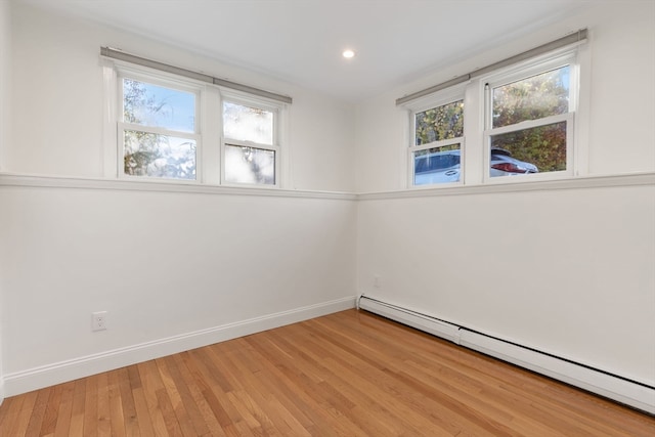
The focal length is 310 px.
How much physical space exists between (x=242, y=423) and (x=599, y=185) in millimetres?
2494

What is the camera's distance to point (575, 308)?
2.00 m

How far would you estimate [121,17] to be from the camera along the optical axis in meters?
2.22

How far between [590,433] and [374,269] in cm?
214

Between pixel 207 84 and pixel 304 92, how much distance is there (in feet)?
3.53

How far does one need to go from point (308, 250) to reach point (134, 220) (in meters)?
1.59

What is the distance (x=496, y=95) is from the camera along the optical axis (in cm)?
270

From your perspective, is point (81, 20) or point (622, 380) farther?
point (81, 20)

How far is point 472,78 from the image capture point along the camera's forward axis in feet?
8.95

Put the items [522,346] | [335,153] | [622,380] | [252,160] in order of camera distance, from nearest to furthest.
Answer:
[622,380] < [522,346] < [252,160] < [335,153]

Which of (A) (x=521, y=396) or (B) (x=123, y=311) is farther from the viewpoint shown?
(B) (x=123, y=311)

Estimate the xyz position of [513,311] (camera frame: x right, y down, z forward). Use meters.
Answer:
(1.39, 0.70, 2.30)

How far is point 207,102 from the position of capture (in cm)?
281

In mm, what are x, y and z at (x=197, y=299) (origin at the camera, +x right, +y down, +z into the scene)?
(-1078, 668, 2533)

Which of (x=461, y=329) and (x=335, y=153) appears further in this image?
(x=335, y=153)

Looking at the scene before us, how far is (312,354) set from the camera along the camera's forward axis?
7.78 feet

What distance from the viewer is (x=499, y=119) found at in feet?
8.79

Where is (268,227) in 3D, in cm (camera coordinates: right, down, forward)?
(-56, 9, 293)

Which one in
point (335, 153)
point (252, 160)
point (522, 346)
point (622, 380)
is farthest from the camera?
point (335, 153)

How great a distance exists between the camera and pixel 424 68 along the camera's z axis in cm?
297

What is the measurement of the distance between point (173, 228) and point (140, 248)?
0.26 meters

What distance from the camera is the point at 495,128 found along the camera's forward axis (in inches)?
104

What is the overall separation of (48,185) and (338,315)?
104 inches
